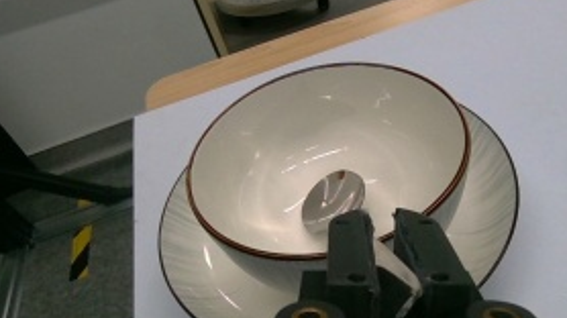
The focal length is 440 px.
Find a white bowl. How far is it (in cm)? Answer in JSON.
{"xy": [362, 119], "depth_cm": 21.4}
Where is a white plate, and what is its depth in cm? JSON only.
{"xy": [233, 304], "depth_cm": 20.2}
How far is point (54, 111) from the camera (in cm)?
124.4
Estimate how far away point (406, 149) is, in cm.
20.7
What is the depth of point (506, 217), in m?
0.192
